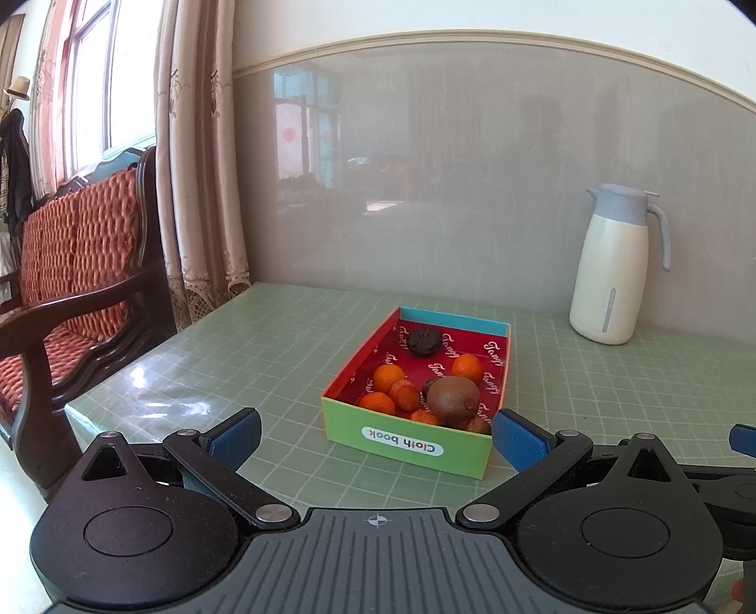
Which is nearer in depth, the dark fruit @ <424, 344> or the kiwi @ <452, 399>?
the kiwi
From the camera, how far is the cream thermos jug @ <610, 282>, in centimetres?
46.8 cm
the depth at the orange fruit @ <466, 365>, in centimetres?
40.8 cm
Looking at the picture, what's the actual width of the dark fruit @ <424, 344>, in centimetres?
4.5 cm
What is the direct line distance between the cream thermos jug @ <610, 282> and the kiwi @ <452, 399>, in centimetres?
35.4 cm
